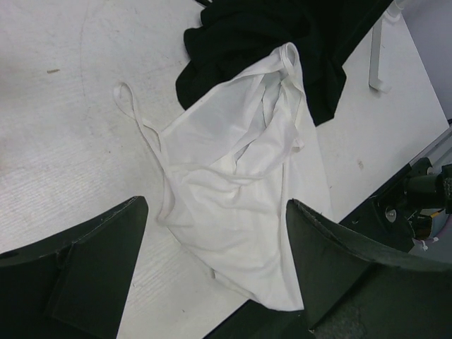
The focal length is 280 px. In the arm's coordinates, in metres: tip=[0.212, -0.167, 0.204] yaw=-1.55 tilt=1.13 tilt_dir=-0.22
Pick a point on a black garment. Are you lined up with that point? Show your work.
Black garment: pixel (241, 31)
Spot straight below the gripper: (148, 215)
Offset right in the picture ≈ 0.089 m
Offset up in the picture ≈ 0.228 m
Picture right, in the arm's axes = (cos(yaw), sin(yaw)) = (cos(-1.55), sin(-1.55)) = (0.021, -1.000)
Picture up, in the arm's axes = (-sin(yaw), cos(yaw)) = (1.000, 0.021)
Move = offset right × picture right + offset up × picture up = 0.089 × (0.021, -1.000) + 0.228 × (1.000, 0.021) = (0.230, -0.084) m
Goal = tip + move = (0.212, -0.167) + (0.230, -0.084) = (0.442, -0.251) m
Distance to move = √(0.230² + (-0.084)²) = 0.245 m
Lined up (within 0.02 m)? 0.245 ≥ 0.02, so no
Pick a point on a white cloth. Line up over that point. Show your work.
White cloth: pixel (239, 155)
Spot straight below the gripper: (148, 215)
Offset right in the picture ≈ 0.114 m
Offset up in the picture ≈ 0.084 m
Picture right, in the arm's axes = (cos(yaw), sin(yaw)) = (cos(-1.55), sin(-1.55)) = (0.021, -1.000)
Picture up, in the arm's axes = (-sin(yaw), cos(yaw)) = (1.000, 0.021)
Move = offset right × picture right + offset up × picture up = 0.114 × (0.021, -1.000) + 0.084 × (1.000, 0.021) = (0.086, -0.112) m
Goal = tip + move = (0.212, -0.167) + (0.086, -0.112) = (0.298, -0.279) m
Distance to move = √(0.086² + (-0.112)²) = 0.141 m
Lined up to begin with (within 0.02 m)? 0.141 ≥ 0.02, so no
